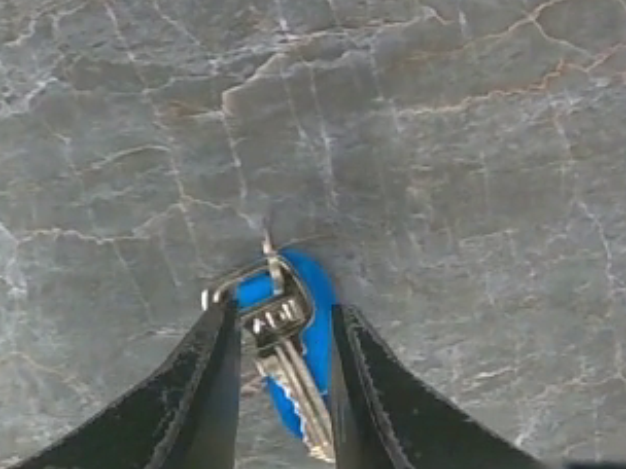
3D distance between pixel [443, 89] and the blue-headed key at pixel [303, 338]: 6.8 cm
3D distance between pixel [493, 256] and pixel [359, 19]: 6.5 cm
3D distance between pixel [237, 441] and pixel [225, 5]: 10.4 cm
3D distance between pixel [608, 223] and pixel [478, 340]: 4.3 cm
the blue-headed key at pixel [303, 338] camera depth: 19.3 cm
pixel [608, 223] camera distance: 19.9 cm
